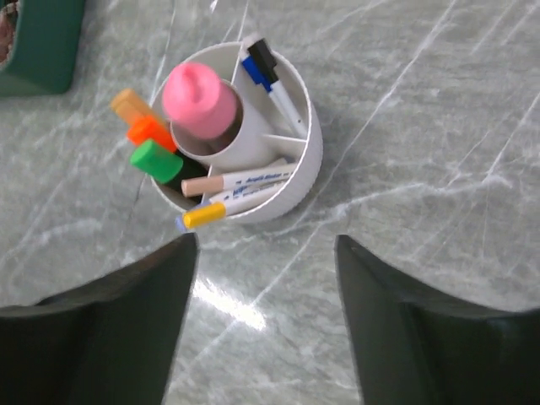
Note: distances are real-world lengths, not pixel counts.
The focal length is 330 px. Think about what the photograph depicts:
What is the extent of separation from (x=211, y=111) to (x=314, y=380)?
262 mm

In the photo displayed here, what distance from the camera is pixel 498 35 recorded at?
307 millimetres

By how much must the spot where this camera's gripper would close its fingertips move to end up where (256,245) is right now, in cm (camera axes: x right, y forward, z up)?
(-1.5, 19.9, -2.9)

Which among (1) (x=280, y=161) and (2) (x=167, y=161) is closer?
(2) (x=167, y=161)

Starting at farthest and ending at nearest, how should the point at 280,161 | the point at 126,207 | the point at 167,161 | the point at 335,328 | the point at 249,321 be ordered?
the point at 126,207, the point at 249,321, the point at 335,328, the point at 280,161, the point at 167,161

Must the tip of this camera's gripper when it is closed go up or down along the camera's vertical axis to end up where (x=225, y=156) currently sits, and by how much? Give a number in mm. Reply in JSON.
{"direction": "up", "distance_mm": 52}

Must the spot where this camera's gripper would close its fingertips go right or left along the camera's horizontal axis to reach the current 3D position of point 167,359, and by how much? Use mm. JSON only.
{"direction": "left", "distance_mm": 32}

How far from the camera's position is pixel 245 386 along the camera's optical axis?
33.2 centimetres

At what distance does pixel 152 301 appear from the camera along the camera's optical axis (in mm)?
98

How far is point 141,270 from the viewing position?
0.100 meters

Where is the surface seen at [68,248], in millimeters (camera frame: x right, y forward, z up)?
(-264, 419, -61)

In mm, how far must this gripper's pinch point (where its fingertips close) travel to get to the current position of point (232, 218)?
118

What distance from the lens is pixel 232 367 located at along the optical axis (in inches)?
13.34

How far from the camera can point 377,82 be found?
334 millimetres

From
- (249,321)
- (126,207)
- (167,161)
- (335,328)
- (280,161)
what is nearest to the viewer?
(167,161)

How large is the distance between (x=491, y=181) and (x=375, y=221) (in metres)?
0.107

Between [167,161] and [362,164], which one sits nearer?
[167,161]

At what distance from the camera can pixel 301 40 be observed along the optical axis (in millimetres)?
363

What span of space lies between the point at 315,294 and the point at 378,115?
18.8cm

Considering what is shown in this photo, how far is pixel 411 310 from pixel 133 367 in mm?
71

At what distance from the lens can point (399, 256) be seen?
0.307m

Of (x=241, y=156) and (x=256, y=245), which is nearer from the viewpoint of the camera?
(x=241, y=156)

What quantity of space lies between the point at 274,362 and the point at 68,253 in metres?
0.293

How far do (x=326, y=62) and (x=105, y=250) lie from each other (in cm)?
33.8

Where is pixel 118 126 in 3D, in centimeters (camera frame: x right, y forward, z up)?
(-20.1, 42.0, 9.4)

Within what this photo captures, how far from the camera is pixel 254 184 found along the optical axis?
0.894 feet

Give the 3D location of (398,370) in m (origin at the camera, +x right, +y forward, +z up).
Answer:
(0.027, 0.072, -0.037)
